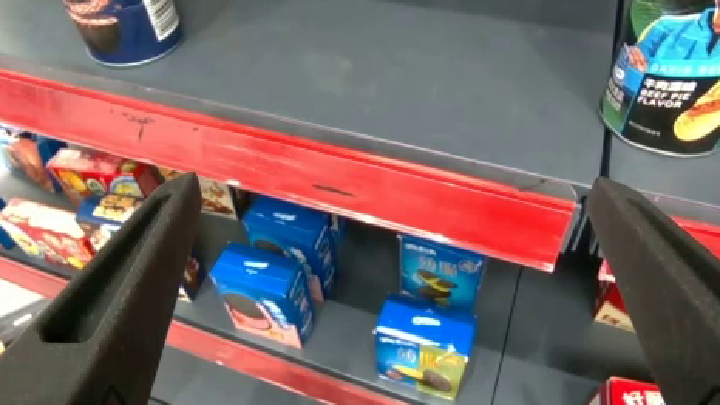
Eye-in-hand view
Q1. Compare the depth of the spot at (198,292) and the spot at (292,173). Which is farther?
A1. the spot at (198,292)

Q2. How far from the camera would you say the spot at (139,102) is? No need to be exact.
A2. 32 cm

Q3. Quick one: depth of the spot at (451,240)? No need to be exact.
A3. 28 cm

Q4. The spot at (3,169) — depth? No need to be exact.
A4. 84 cm

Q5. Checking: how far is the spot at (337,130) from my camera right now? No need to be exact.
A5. 28 cm

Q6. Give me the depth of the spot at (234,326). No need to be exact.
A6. 61 cm

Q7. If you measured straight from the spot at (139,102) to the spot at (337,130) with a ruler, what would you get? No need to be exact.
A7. 13 cm

